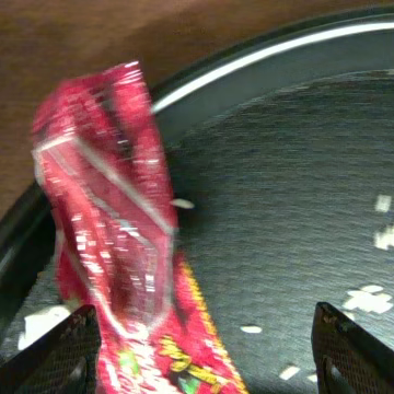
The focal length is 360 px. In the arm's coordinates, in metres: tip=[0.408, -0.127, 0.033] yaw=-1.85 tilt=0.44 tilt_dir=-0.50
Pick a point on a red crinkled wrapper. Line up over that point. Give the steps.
Red crinkled wrapper: at (108, 219)
Where the gripper would land: (198, 296)
Gap right in the picture ≈ -0.027 m
Gap up in the picture ≈ 0.026 m
Picture right, in the arm's axes = (cos(yaw), sin(yaw)) = (cos(-1.85), sin(-1.85)) = (-0.276, -0.961)
Picture up, in the arm's axes = (-sin(yaw), cos(yaw)) = (0.961, -0.276)
Move = gap right * picture right + gap up * picture up = -0.027 * (-0.276, -0.961) + 0.026 * (0.961, -0.276) = (0.032, 0.019) m
New position = tip + move = (0.408, -0.127) + (0.032, 0.019) = (0.440, -0.108) m
Distance to move = sqrt(0.032^2 + 0.019^2) = 0.037 m
Lined up before the move (within 0.02 m)? 0.037 >= 0.02, so no
